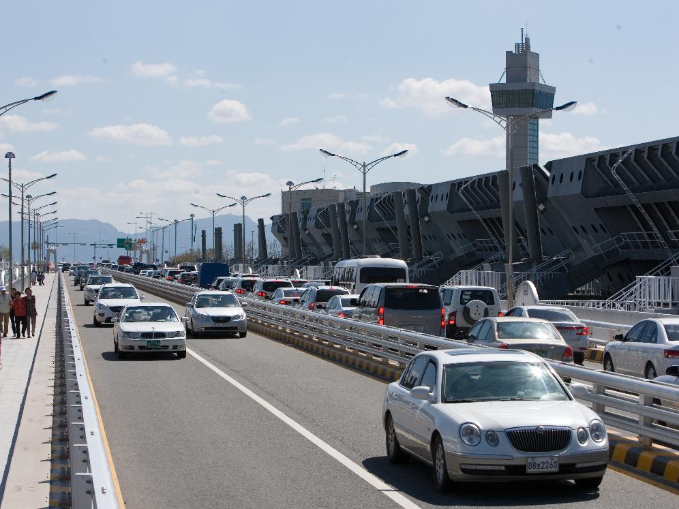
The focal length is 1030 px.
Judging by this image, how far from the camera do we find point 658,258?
53.9 m

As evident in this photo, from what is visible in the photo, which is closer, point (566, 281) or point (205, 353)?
point (205, 353)

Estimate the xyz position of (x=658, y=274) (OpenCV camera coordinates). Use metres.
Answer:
(16.39, 1.01, 53.05)

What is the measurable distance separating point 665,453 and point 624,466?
1.57 ft

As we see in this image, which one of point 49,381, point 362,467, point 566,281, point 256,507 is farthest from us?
point 566,281

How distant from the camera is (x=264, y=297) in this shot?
45547 mm

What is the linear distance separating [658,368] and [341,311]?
41.1 ft

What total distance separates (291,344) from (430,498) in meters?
21.4

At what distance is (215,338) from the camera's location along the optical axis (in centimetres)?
3303

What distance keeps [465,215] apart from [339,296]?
47.3 metres

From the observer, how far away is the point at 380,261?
3697cm

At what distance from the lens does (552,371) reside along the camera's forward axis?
1094cm

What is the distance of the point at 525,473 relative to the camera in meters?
9.48

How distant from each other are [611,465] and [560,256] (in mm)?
53611

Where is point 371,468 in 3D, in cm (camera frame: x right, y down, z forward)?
(35, 236, 1137)

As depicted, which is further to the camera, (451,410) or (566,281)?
(566,281)

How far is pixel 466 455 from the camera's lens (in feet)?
31.3

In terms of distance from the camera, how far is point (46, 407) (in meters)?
16.2

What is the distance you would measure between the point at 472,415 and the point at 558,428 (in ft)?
2.78

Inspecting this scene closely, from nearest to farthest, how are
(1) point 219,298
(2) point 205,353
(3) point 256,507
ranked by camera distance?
(3) point 256,507, (2) point 205,353, (1) point 219,298

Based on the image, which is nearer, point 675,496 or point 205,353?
point 675,496

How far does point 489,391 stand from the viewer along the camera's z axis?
1067cm

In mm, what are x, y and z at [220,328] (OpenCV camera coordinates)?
(-3802, 2375, 32819)
